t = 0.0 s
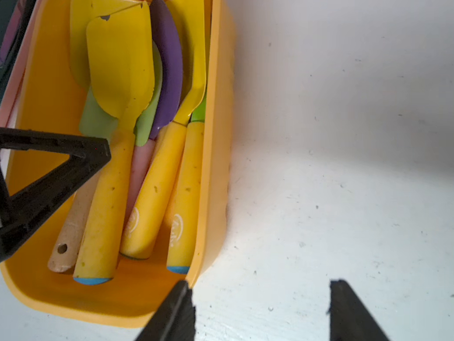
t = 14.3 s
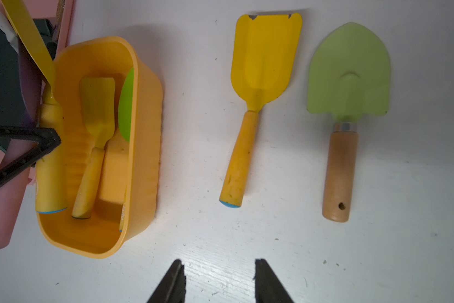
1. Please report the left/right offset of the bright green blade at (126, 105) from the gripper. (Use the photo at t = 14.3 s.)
Left: 12.9 centimeters
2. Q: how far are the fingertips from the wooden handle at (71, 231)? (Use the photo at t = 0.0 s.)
About 19.1 centimeters
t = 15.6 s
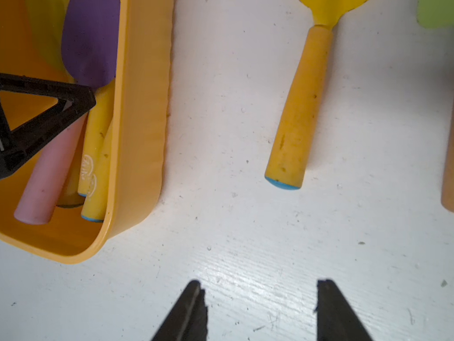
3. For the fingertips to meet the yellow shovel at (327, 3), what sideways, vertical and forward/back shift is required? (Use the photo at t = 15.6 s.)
Right: 4.7 centimeters; up: 6.9 centimeters; forward: 15.2 centimeters
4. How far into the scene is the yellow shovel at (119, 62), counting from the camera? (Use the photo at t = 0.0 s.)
About 24.0 centimeters
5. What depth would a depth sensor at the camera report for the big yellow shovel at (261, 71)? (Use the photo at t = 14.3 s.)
About 21.3 centimeters
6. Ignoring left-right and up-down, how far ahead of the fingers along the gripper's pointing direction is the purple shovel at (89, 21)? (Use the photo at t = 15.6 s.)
About 19.5 centimeters
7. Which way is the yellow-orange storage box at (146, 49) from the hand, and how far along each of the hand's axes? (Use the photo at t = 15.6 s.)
Left: 8.1 centimeters; up: 4.0 centimeters; forward: 15.2 centimeters
